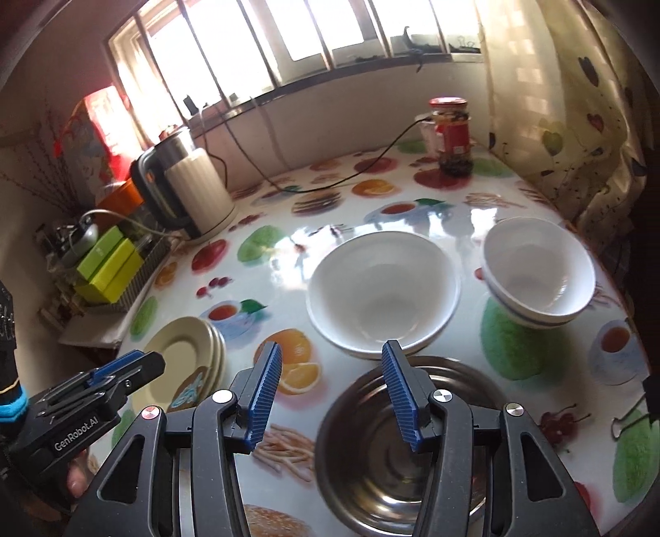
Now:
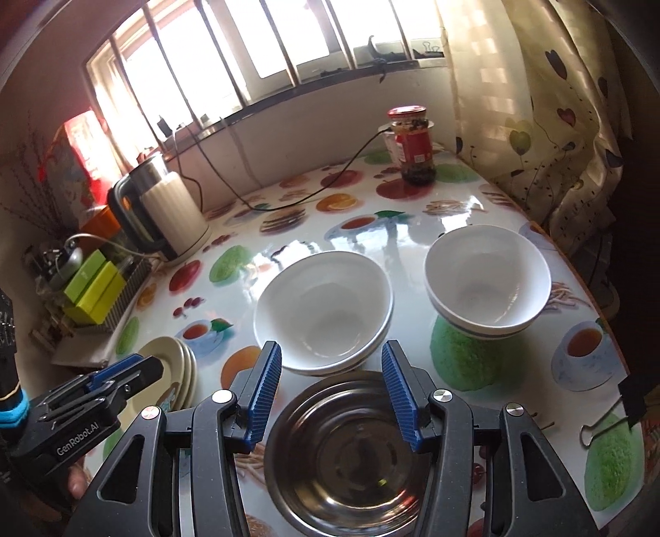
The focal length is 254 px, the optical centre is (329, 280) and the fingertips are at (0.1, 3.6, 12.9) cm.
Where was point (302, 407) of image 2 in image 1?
[358, 393]
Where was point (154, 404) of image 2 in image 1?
[168, 396]
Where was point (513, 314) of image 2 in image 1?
[560, 304]
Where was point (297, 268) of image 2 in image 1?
[349, 247]
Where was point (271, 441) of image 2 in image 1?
[324, 430]
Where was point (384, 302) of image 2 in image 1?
[445, 286]
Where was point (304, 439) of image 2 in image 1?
[357, 429]
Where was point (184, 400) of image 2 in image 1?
[212, 386]
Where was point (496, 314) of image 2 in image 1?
[543, 304]
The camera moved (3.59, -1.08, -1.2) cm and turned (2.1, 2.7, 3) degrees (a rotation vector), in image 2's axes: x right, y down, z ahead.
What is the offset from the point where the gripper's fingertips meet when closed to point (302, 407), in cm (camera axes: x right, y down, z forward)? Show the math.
In image 1: (358, 393)
Lens distortion: too large to triangulate
Estimated depth ~ 16.7 cm
Right of the camera ~ -2.0 cm
Down from the camera ~ 9.2 cm
Offset = (right, down, depth) - fingertips = (-2.0, 9.2, 16.7) - (0.1, 3.6, 12.9) = (-2.1, 5.6, 3.8) cm
Between the fingers? no
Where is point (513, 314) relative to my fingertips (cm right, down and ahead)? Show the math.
In image 1: (560, 304)
Lens distortion: too large to triangulate
Estimated depth ~ 17.2 cm
Right of the camera ~ 15.5 cm
Down from the camera ~ 2.8 cm
Offset = (right, down, depth) - fingertips = (15.5, 2.8, 17.2) - (0.1, 3.6, 12.9) = (15.4, -0.8, 4.3) cm
Between the fingers? no
